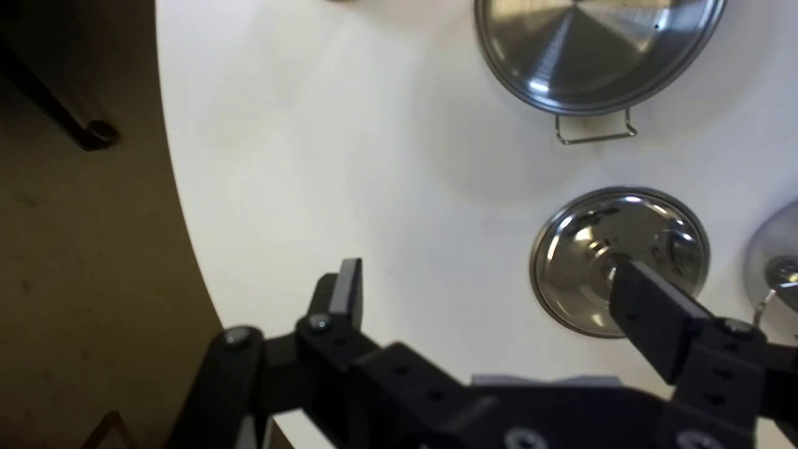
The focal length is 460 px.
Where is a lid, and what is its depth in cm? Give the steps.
Pixel: (624, 223)
Opposite edges: (539, 301), (694, 215)
Size in pixels = √((694 − 539)² + (301 − 215)²) = 177 px
Real size ≈ 9.4 cm
Distance = focal length × real size / size in pixels = 460 × 9.4 / 177 = 24.4 cm
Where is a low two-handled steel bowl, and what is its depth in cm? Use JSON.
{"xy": [583, 55], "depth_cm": 20.7}
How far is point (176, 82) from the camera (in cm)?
27.5
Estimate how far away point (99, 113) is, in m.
1.087
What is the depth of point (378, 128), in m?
0.262
